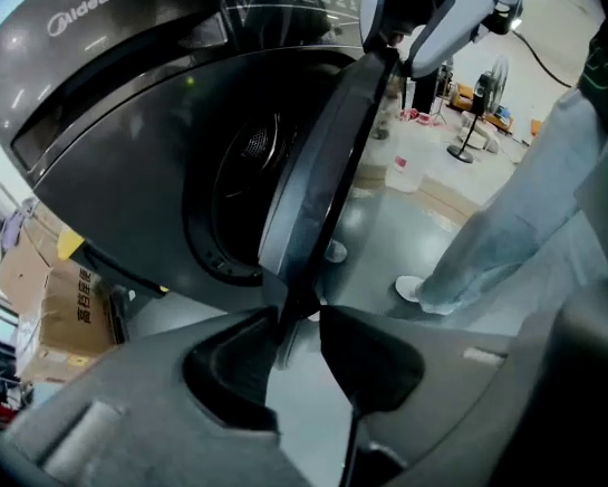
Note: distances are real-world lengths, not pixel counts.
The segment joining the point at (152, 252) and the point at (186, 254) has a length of 46 millimetres.
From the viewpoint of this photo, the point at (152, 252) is 161 millimetres away.
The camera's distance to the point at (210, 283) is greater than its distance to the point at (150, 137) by 168 millimetres.
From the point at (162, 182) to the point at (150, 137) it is 45 millimetres.
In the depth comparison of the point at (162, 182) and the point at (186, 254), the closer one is the point at (162, 182).
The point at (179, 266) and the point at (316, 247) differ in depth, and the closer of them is the point at (316, 247).
